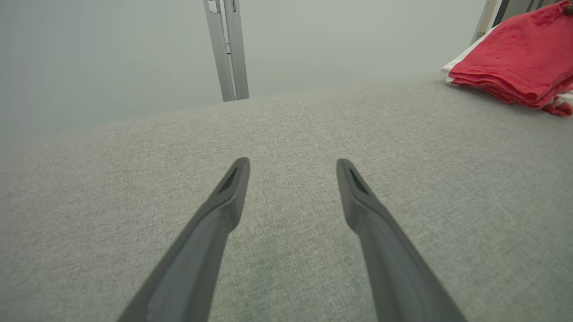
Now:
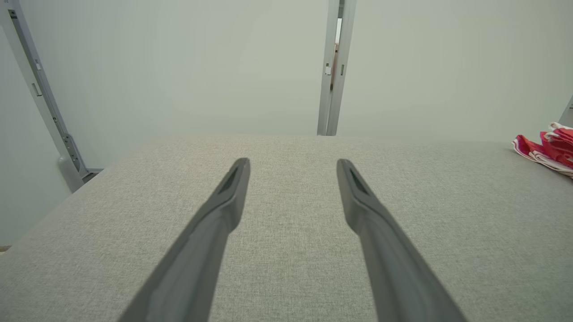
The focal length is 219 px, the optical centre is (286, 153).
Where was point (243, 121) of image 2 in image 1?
[106, 101]
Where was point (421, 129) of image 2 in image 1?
[344, 72]
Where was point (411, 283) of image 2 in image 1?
on the gripper
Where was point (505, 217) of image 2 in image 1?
[507, 186]
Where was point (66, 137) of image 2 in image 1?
out of view
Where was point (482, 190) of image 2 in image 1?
[458, 145]
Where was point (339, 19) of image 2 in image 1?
out of view
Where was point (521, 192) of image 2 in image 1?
[499, 134]
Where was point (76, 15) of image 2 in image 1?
out of view
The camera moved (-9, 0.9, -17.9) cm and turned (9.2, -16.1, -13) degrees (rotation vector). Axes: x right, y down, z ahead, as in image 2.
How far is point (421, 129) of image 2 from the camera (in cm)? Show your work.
Match in image 1: (344, 72)
Lens distortion: small
With the camera's turn undone = (344, 72) rotated by (-9.2, 16.1, 13) degrees = (428, 125)
Disparity in x = 428 - 421 = 7 px, too small to triangulate
Estimated depth ≈ 85.2 cm
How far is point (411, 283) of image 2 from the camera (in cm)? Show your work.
Match in image 1: it moves with the camera, so can't triangulate
Estimated depth ≈ 5.7 cm
